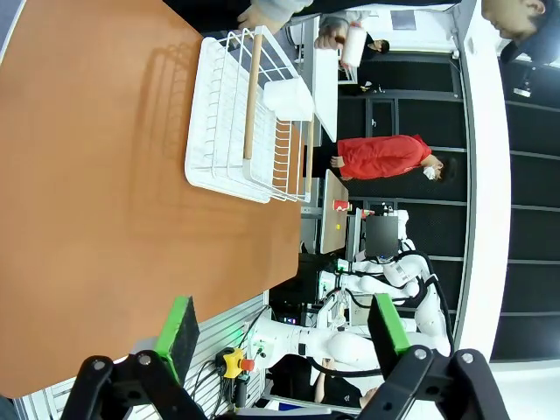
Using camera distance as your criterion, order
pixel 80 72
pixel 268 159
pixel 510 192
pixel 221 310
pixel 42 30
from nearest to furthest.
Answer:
pixel 42 30
pixel 80 72
pixel 221 310
pixel 268 159
pixel 510 192

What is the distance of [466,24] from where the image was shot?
3.506 meters

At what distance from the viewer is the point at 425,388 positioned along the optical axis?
10.9 centimetres

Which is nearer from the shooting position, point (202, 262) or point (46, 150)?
point (46, 150)

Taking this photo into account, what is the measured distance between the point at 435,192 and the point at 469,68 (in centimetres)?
204.1

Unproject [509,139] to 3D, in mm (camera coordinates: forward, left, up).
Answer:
(3727, -3395, 1110)

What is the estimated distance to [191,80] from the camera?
55.7cm

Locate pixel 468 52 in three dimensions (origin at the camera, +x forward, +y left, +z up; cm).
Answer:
(386.9, -294.6, 253.7)

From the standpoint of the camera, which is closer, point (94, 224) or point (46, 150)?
point (46, 150)

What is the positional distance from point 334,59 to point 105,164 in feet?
5.734

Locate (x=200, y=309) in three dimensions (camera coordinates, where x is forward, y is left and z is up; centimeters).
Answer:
(62.4, 16.3, -19.5)

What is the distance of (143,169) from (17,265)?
25.1 cm

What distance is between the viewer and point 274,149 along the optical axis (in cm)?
98.5

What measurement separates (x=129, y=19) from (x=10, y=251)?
36.6 centimetres

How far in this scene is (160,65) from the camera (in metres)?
0.468

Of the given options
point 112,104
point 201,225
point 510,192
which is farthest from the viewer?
point 510,192

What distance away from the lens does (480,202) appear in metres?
3.787

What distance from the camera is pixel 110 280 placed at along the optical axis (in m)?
0.400

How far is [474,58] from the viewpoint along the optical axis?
12.583 ft

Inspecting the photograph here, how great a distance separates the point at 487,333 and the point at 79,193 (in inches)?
194.16

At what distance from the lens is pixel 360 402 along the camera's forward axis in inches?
92.30

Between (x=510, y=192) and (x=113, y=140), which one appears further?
(x=510, y=192)

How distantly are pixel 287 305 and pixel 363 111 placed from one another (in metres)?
3.835
